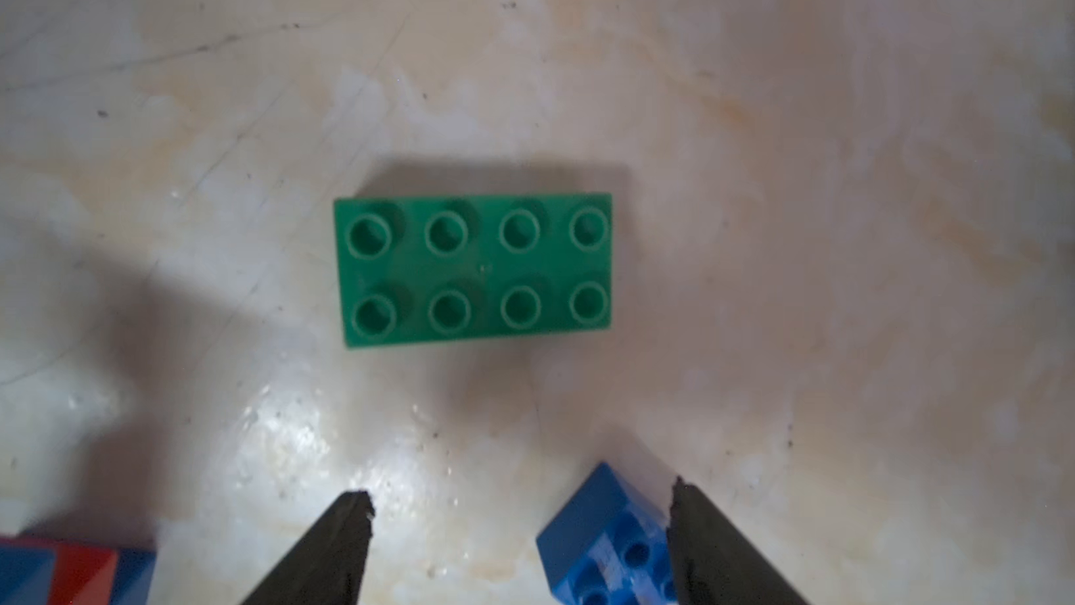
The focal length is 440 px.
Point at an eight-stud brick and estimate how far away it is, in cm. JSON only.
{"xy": [472, 269], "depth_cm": 10.2}
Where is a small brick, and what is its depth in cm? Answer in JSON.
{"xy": [612, 559], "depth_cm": 11.9}
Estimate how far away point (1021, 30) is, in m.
0.146
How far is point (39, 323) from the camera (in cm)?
10.4
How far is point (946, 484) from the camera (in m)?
0.165
